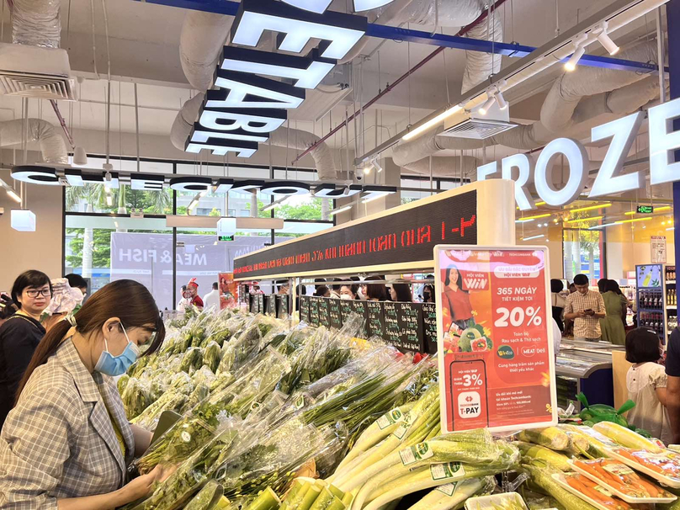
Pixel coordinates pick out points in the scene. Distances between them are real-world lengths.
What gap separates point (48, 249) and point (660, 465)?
43.9 ft

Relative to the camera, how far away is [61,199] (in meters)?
12.6

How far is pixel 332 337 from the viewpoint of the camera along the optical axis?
107 inches

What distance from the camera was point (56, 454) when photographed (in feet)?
5.14

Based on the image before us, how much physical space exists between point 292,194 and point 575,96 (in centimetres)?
500

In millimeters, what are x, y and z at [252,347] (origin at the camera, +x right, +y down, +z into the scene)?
(-525, 550, 3227)

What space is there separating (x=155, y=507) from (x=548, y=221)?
48.5 ft

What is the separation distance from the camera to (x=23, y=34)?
4973mm

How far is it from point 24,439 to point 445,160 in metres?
11.8

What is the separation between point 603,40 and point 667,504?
3453mm

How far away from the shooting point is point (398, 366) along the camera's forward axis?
78.4 inches

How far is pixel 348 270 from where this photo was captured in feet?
10.5

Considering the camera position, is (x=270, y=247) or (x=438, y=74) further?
(x=438, y=74)

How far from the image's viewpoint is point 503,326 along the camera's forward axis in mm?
1563

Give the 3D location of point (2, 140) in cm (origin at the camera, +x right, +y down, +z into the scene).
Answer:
(-593, -200, 948)

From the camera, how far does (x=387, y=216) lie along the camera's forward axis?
266 centimetres

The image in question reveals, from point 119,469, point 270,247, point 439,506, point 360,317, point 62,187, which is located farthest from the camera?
point 62,187

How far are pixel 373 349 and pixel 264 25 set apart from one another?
10.4ft

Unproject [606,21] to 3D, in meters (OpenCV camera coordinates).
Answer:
(1.82, -1.60, 3.70)

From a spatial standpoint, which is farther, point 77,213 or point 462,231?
point 77,213

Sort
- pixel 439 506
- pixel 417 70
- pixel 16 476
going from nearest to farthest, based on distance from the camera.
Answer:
pixel 439 506
pixel 16 476
pixel 417 70

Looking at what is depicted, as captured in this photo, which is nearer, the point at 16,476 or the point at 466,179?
the point at 16,476

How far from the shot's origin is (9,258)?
12.0 metres
